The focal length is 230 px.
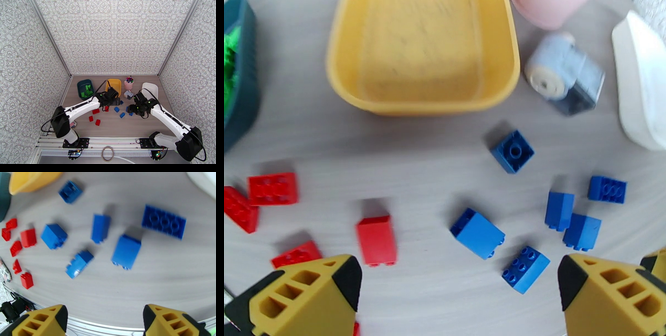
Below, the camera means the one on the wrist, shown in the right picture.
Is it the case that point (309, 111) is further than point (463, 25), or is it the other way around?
point (463, 25)

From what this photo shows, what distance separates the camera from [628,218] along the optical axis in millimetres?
290

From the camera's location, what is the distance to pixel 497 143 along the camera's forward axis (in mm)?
245

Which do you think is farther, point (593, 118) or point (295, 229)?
point (593, 118)

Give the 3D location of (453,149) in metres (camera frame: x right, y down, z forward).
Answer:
(0.001, -0.014, 0.235)

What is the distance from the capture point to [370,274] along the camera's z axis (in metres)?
0.211

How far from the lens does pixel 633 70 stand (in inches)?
9.39

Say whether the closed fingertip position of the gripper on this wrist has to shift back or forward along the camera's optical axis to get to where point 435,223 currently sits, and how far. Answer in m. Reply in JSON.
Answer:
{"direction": "forward", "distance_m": 0.137}

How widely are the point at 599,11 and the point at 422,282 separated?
1.818 feet

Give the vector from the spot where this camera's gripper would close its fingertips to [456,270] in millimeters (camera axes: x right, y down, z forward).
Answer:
(3, 66, 139)

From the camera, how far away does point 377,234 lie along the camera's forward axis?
0.612ft

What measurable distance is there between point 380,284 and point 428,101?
199 millimetres

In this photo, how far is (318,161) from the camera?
20.6 cm

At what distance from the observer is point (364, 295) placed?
207mm

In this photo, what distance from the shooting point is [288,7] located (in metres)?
0.197

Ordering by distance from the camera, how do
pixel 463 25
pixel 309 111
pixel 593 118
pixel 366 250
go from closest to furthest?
pixel 366 250, pixel 309 111, pixel 463 25, pixel 593 118

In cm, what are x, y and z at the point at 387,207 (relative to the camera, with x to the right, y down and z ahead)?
(-6.3, 4.3, 21.9)

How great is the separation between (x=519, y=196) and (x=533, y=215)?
3.0cm

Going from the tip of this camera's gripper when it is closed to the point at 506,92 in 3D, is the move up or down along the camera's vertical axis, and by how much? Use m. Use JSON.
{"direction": "up", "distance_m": 0.106}

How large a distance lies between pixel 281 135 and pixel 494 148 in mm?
234

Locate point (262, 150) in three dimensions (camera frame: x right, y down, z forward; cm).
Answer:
(-21.4, -1.5, 19.1)

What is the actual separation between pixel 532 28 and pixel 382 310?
1.316 feet

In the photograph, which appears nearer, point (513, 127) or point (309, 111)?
point (309, 111)

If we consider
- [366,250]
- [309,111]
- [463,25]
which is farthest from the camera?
[463,25]

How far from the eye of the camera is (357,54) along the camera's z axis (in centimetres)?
21.1

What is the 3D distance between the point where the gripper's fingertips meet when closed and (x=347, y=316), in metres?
0.053

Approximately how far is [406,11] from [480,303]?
355mm
